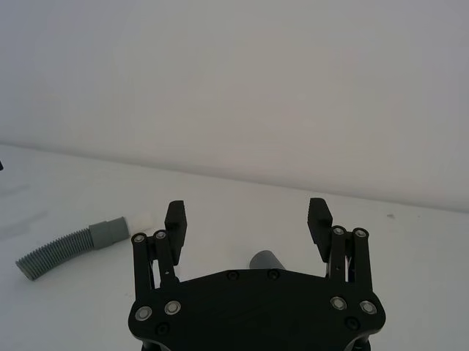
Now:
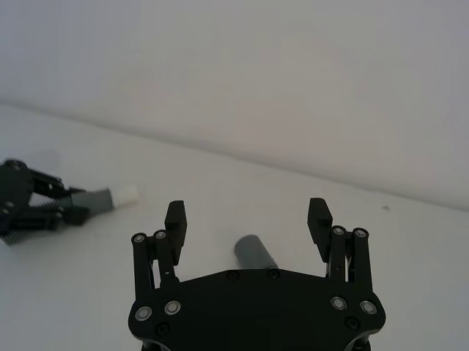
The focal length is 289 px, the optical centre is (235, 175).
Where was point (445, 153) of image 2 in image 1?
[438, 158]
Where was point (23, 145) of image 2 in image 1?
[36, 183]
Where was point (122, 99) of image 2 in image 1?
[128, 133]
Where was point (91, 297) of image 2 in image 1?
[115, 321]
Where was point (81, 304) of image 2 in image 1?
[107, 328]
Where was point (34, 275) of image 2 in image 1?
[59, 304]
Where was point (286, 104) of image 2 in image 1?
[284, 125]
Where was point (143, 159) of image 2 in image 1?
[152, 187]
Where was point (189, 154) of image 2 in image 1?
[196, 179]
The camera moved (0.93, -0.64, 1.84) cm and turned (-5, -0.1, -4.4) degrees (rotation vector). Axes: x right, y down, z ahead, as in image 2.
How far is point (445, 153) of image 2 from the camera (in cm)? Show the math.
Same point in image 1: (438, 158)
Lens distortion: small
With the camera's turn undone = (438, 158) rotated by (5, 0.1, 4.4) degrees = (442, 148)
Shift in y = 148 - 153 = -5 px, too small to triangulate
Depth by eye: about 33.8 cm
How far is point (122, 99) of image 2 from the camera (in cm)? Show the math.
Same point in image 1: (128, 133)
Lens distortion: small
With the camera's turn undone = (128, 133) rotated by (5, 0.1, 4.4) degrees = (131, 99)
Shift in x = 131 - 122 = 9 px, too small to triangulate
Depth by eye: about 50.0 cm
